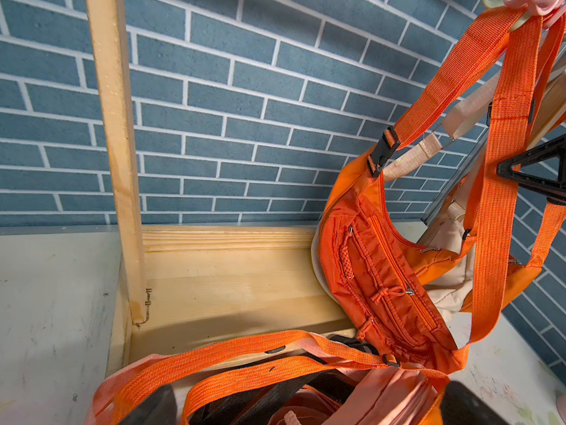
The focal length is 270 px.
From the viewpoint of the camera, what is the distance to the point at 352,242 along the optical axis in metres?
0.474

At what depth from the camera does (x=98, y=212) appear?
0.511 metres

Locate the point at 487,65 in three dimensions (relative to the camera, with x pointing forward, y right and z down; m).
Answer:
(0.317, 0.246, -0.164)

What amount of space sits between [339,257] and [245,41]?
0.344 m

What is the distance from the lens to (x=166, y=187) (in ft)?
1.693

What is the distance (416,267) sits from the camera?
1.458 ft

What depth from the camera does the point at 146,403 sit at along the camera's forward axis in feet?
0.264

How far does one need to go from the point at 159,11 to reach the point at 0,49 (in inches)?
6.91

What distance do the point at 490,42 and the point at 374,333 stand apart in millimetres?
381

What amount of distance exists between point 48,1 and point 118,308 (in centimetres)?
33.1

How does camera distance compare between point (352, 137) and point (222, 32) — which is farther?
point (352, 137)

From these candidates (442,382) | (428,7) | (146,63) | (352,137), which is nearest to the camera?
(442,382)

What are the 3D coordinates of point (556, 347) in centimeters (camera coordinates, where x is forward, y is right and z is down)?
(58.6, 66.6, 30.6)

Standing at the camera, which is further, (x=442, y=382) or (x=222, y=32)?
(x=222, y=32)

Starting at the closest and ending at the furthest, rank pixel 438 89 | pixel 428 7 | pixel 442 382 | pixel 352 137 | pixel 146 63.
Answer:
pixel 442 382 < pixel 438 89 < pixel 146 63 < pixel 428 7 < pixel 352 137

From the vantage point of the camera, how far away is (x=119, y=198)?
0.898 feet

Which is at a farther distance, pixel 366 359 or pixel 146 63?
pixel 146 63

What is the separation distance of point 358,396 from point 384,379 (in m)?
0.038

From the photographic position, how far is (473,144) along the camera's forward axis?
708 millimetres

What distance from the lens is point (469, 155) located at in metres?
0.729

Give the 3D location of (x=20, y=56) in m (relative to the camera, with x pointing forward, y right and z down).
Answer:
(0.361, -0.299, -0.168)

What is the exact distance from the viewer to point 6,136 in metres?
0.406
